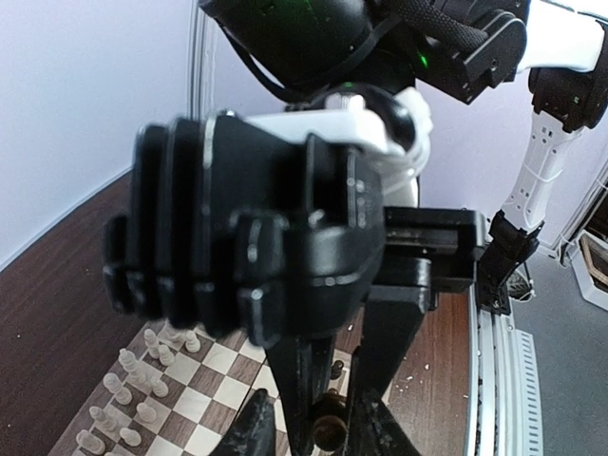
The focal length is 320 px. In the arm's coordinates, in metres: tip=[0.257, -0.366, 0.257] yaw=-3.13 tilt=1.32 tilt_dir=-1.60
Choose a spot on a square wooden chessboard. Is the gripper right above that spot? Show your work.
Square wooden chessboard: at (214, 380)
Where the gripper would land: (307, 422)
Error right in the picture ≈ -0.072 m
Error up in the picture ≈ 0.099 m
Picture right, in the arm's axes = (cos(yaw), sin(yaw)) = (cos(-3.13), sin(-3.13)) = (-1.000, -0.012)
Picture up, in the arm's axes = (-sin(yaw), cos(yaw)) = (0.012, -1.000)
Move = error right · picture right + error up · picture up = -0.072 · (-1.000, -0.012) + 0.099 · (0.012, -1.000) = (0.073, -0.098) m
Target = tip + move = (0.257, -0.366) + (0.073, -0.098) = (0.330, -0.464) m
Length of the move = √(0.073² + (-0.098)²) = 0.122 m
Lined up (within 0.02 m)? 0.122 ≥ 0.02, so no
